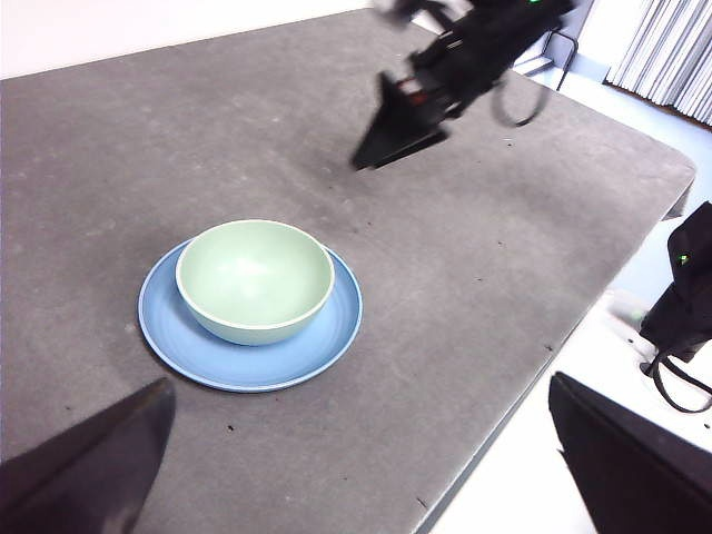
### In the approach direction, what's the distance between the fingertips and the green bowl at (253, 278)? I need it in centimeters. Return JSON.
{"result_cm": 37.1}

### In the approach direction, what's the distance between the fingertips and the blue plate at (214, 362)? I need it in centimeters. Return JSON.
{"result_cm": 28.0}

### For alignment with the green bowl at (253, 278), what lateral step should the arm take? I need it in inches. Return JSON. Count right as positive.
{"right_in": -4.5}

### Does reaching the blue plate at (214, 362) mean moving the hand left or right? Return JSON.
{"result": "left"}

